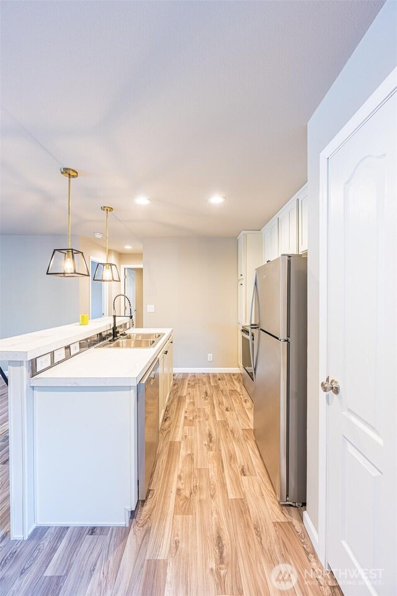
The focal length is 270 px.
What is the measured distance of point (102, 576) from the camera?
1.27m

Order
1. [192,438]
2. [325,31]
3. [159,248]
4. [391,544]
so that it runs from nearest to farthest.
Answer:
[391,544] < [325,31] < [192,438] < [159,248]

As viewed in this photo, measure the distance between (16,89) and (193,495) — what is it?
8.36ft

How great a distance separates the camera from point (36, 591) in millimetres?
1213

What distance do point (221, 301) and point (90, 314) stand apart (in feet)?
8.89

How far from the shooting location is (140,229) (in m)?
4.12

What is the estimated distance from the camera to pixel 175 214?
11.0 feet

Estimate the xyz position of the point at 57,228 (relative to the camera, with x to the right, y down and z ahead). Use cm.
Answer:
(-219, -108, 419)

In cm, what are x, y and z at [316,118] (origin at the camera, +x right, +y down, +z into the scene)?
(65, -98, 148)

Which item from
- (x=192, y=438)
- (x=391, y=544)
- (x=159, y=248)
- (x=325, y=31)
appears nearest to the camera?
(x=391, y=544)

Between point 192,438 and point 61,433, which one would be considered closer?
point 61,433

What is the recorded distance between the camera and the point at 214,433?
2.62 m

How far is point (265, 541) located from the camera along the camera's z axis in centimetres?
146

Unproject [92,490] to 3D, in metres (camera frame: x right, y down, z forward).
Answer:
(-0.61, 1.10, 1.54)

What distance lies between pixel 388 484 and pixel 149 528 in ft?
4.32

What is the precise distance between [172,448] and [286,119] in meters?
2.59

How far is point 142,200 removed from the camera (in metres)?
2.87

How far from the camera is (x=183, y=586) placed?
1220 millimetres

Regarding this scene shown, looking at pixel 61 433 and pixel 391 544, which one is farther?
pixel 61 433

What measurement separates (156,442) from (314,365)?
4.59ft

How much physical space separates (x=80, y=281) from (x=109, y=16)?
13.8 ft

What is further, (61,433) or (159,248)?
(159,248)

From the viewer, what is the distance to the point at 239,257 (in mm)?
4488
